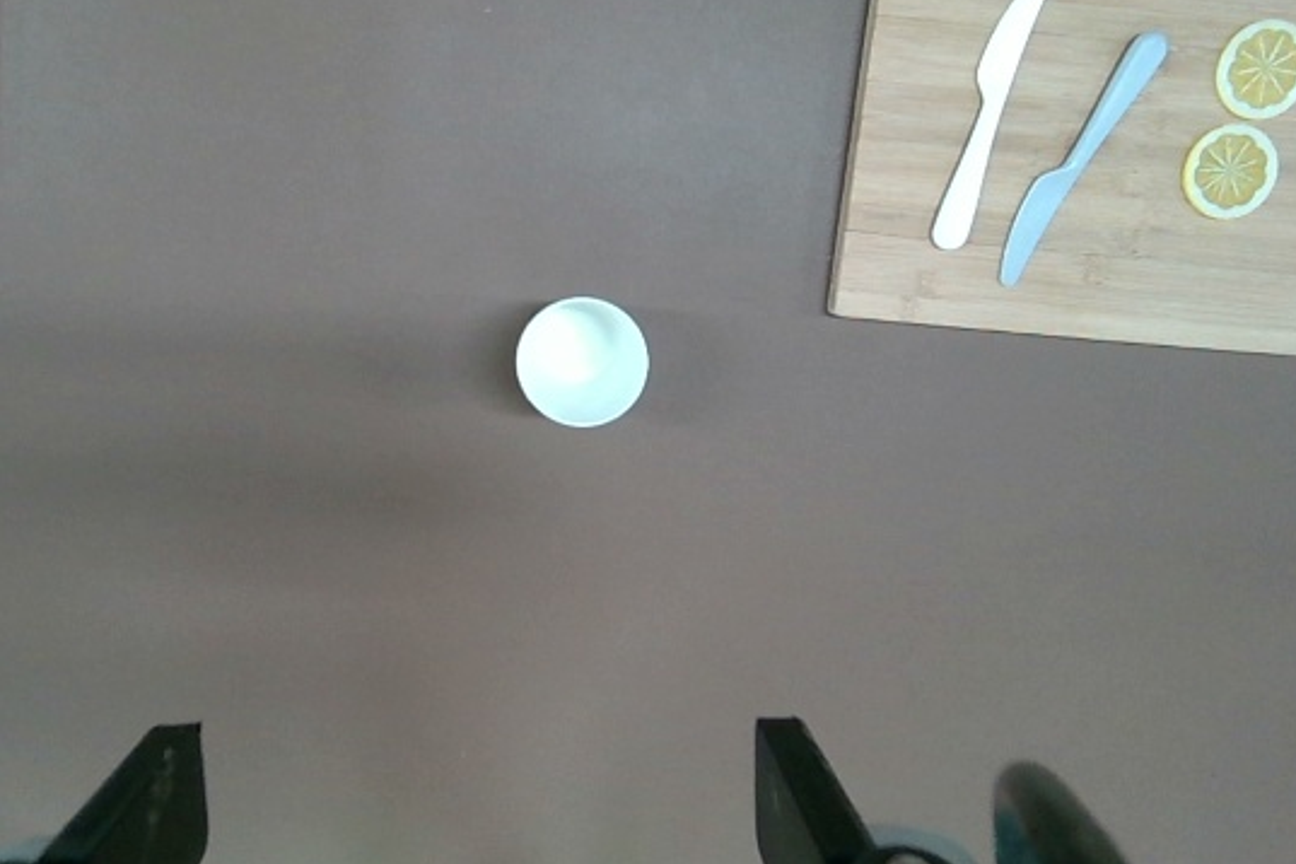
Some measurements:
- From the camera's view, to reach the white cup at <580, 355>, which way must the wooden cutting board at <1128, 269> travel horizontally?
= left
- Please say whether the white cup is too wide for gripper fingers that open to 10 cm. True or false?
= false
